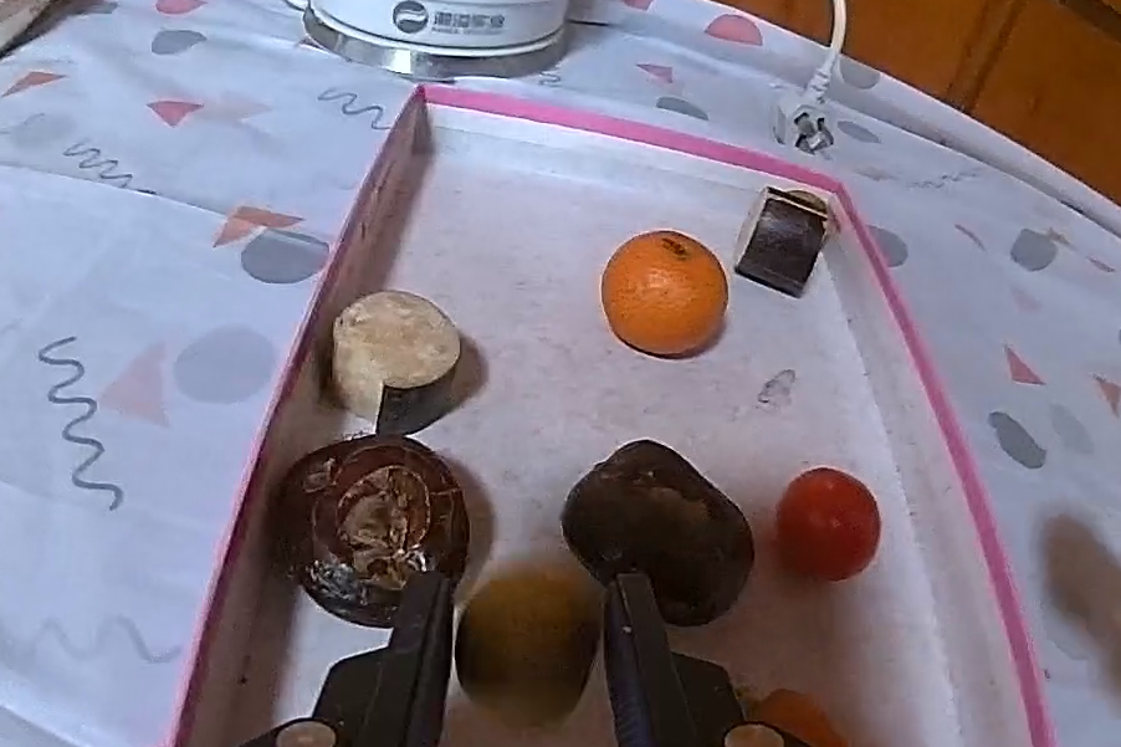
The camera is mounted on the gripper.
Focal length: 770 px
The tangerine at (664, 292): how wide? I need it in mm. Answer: roughly 39 mm
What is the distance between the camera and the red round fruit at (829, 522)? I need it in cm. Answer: roughly 18.4 cm
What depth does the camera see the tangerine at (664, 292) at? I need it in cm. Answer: roughly 22.4 cm
